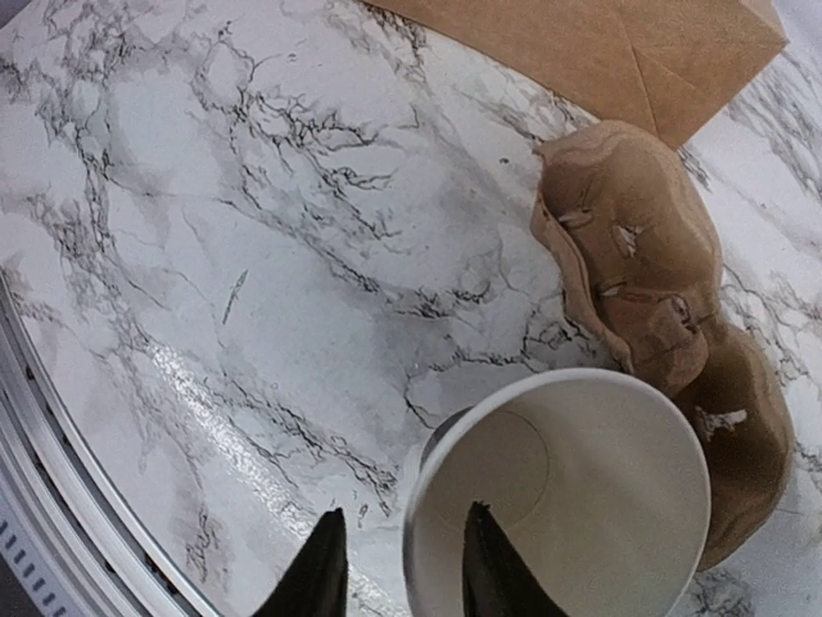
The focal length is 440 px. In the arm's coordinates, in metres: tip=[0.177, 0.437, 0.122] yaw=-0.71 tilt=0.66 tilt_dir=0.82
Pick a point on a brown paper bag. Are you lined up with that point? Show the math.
Brown paper bag: at (658, 64)
Going straight down, the gripper lands at: (397, 462)
Offset right in the picture ≈ 0.138 m
Offset up in the picture ≈ 0.190 m
Picture right, in the arm's axes = (cos(yaw), sin(yaw)) = (cos(-0.71), sin(-0.71)) = (0.758, -0.652)
Picture up, in the arm's axes = (-sin(yaw), cos(yaw)) = (0.652, 0.758)
Move = offset right × picture right + offset up × picture up = 0.138 × (0.758, -0.652) + 0.190 × (0.652, 0.758) = (0.228, 0.054) m
New position = tip + move = (0.177, 0.437) + (0.228, 0.054) = (0.405, 0.491) m
Distance to move = √(0.228² + 0.054²) = 0.234 m
Lined up (within 0.02 m)? 0.234 ≥ 0.02, so no
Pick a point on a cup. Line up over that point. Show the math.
Cup: at (586, 465)
Going straight down, the gripper lands at: (397, 462)
Offset right in the picture ≈ 0.069 m
Offset up in the picture ≈ 0.003 m
Picture right, in the arm's axes = (cos(yaw), sin(yaw)) = (cos(-0.71), sin(-0.71)) = (0.758, -0.652)
Picture up, in the arm's axes = (-sin(yaw), cos(yaw)) = (0.652, 0.758)
Move = offset right × picture right + offset up × picture up = 0.069 × (0.758, -0.652) + 0.003 × (0.652, 0.758) = (0.054, -0.043) m
New position = tip + move = (0.177, 0.437) + (0.054, -0.043) = (0.231, 0.394) m
Distance to move = √(0.054² + (-0.043)²) = 0.069 m
Already lined up (within 0.02 m)? 0.069 ≥ 0.02, so no
